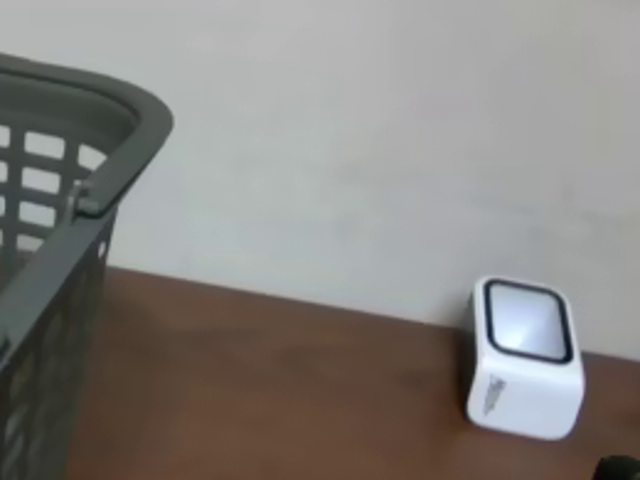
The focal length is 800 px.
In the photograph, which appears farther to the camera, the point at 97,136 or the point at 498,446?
the point at 498,446

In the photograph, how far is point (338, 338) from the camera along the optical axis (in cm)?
77.3

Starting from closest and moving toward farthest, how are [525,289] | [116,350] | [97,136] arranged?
[97,136]
[116,350]
[525,289]

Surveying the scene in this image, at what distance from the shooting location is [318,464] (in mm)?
617

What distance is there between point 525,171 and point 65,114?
1.511ft

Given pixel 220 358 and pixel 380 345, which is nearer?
pixel 220 358

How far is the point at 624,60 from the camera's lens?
72.0cm

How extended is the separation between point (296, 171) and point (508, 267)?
0.225 meters

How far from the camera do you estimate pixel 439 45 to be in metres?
0.712

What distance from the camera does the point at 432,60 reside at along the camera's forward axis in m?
0.717

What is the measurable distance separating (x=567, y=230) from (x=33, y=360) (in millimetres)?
590

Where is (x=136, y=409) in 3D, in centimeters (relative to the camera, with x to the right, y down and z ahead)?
(-14.5, 13.4, 62.0)

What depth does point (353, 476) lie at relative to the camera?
0.615m

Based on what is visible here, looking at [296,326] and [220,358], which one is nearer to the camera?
[220,358]

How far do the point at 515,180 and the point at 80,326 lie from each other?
494mm

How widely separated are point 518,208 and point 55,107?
1.561 feet

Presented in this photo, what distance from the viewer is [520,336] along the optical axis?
70.9 centimetres

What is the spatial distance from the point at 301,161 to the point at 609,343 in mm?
358

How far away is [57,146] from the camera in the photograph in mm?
474

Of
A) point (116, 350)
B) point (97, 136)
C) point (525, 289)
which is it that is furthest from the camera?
point (525, 289)

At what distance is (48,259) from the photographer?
11.14 inches

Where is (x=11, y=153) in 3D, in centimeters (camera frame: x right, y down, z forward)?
(-18.5, -5.1, 45.6)

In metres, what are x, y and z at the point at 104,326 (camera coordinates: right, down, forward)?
(-0.197, 0.079, 0.710)
